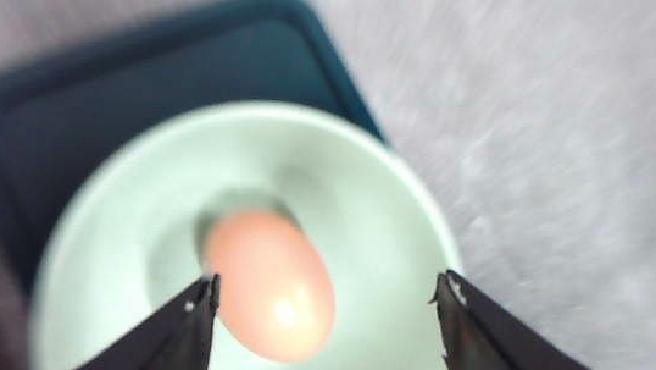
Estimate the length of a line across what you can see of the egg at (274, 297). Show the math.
True span ≈ 6.1 cm
Edges: (250, 210), (293, 361)
Apparent span = sqrt((293 - 250)^2 + (361 - 210)^2) = 157 px
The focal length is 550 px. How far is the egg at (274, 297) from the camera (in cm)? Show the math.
Depth = focal length * true span / apparent span = 550 * 6.1 / 157 = 21.4 cm
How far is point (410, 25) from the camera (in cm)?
29.7
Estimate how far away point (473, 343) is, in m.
0.10
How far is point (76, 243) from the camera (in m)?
0.17
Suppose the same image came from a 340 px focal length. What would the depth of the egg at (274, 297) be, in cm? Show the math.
Depth = focal length * true span / apparent span = 340 * 6.1 / 157 = 13.2 cm
